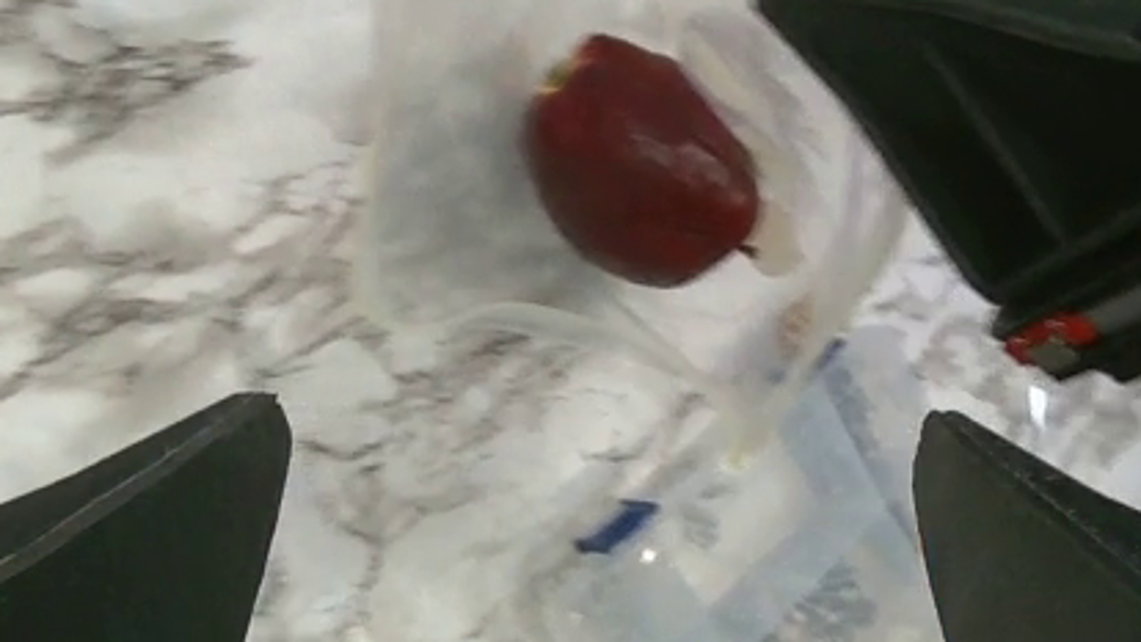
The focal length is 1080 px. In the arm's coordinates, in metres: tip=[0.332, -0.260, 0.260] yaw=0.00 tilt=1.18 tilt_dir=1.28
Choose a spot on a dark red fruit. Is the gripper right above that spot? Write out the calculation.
Dark red fruit: at (643, 177)
Spot straight below the gripper: (184, 493)
Error right in the picture ≈ 0.108 m
Error up in the picture ≈ 0.098 m
Picture right, in the arm's axes = (cos(yaw), sin(yaw)) = (cos(0.00), sin(0.00)) = (1.000, 0.000)
Picture up, in the arm's axes = (-sin(yaw), cos(yaw)) = (0.000, 1.000)
Move = error right × picture right + error up × picture up = 0.108 × (1.000, 0.000) + 0.098 × (0.000, 1.000) = (0.108, 0.098) m
Target = tip + move = (0.332, -0.260) + (0.108, 0.098) = (0.440, -0.162) m
Length of the move = √(0.108² + 0.098²) = 0.146 m
Lined up (within 0.02 m)? 0.146 ≥ 0.02, so no
